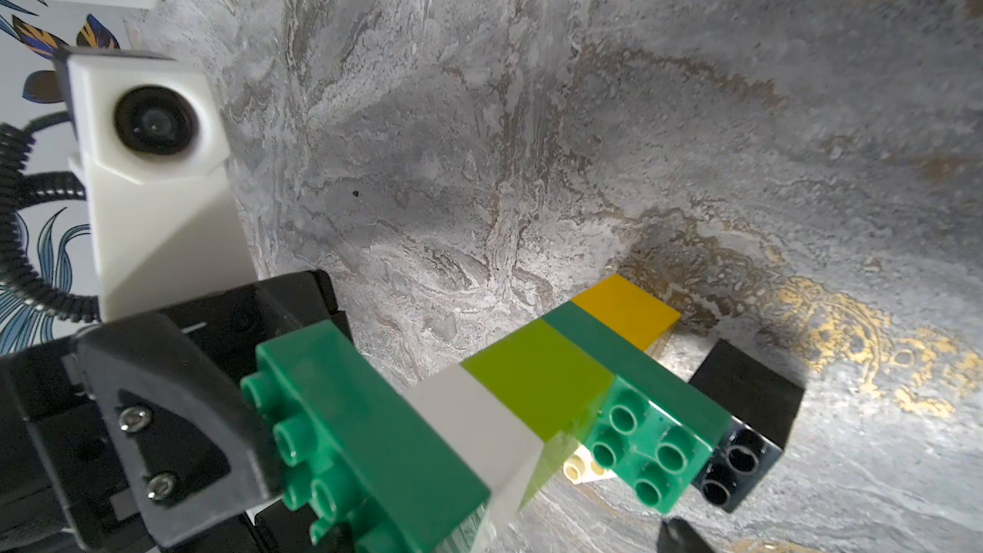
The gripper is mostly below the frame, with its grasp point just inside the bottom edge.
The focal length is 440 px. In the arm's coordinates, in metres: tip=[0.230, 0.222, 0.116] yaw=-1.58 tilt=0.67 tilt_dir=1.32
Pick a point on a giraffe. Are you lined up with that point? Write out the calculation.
Giraffe: pixel (543, 375)
Where the gripper would land, going straight down: (618, 432)
Error right in the image ~ -0.016 m
Error up in the image ~ 0.020 m
Image right, in the arm's axes = (cos(yaw), sin(yaw)) = (cos(-1.58), sin(-1.58)) = (-0.009, -1.000)
Image up, in the arm's axes = (-sin(yaw), cos(yaw)) = (1.000, -0.009)
Move = error right * image right + error up * image up = -0.016 * (-0.009, -1.000) + 0.020 * (1.000, -0.009) = (0.020, 0.016) m
Target = tip + move = (0.230, 0.222) + (0.020, 0.016) = (0.250, 0.238) m
Distance to move = sqrt(0.020**2 + 0.016**2) = 0.026 m
Lined up (within 0.02 m)? 0.026 >= 0.02, so no
